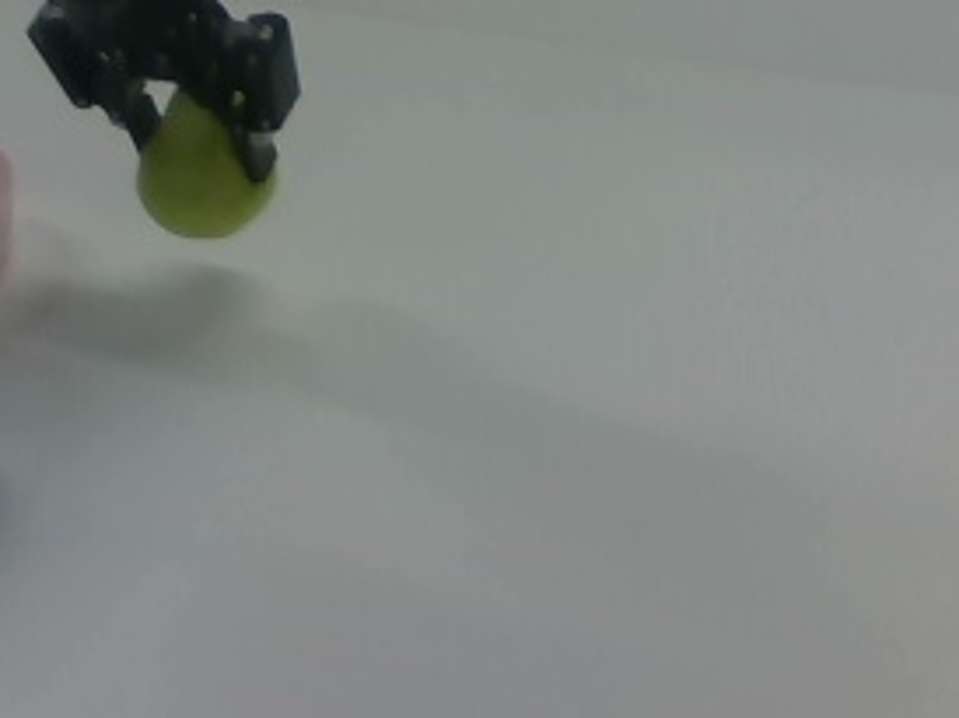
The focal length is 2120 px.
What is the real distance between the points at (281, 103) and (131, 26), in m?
0.096
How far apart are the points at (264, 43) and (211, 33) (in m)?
0.027
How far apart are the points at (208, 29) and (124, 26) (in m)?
0.044
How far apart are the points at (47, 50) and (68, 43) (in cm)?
1.3
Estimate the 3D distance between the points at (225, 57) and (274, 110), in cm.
4.4
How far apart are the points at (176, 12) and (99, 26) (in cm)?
3.7
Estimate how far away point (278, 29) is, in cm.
102.6
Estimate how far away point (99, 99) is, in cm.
110.9
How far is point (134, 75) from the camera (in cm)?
107.3
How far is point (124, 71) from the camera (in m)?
1.062
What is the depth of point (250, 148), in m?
1.079
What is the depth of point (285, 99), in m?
1.058
